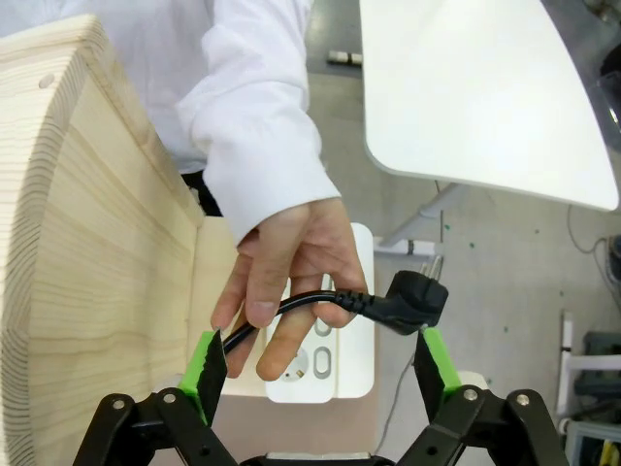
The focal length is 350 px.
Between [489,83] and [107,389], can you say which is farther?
[489,83]

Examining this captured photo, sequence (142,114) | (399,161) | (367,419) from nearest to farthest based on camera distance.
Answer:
(142,114)
(367,419)
(399,161)

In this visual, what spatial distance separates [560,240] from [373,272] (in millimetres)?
1676

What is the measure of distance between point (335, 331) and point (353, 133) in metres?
1.360

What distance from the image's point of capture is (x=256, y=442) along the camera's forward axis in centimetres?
38.2

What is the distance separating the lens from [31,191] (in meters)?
0.102

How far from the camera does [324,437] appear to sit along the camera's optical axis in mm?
392

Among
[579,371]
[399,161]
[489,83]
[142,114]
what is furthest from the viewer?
[579,371]

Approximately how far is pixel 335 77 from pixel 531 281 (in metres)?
1.394

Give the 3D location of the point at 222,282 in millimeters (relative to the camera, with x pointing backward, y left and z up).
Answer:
(-382, 99, -46)

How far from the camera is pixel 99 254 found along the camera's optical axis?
0.557ft

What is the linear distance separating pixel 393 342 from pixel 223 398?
104.4cm

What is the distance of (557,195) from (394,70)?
0.378m

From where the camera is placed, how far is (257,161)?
195 mm

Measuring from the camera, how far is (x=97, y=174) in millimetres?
158

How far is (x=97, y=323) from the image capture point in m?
0.169

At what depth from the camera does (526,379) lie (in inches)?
51.86

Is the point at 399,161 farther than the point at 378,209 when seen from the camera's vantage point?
No

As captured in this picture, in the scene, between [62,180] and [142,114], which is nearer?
[62,180]

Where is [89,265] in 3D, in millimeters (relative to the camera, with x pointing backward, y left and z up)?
(-159, 116, -13)

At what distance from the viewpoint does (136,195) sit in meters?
0.214

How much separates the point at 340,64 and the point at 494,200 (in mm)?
1041

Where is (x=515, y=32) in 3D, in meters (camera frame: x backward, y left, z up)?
(-0.650, -0.501, 0.509)
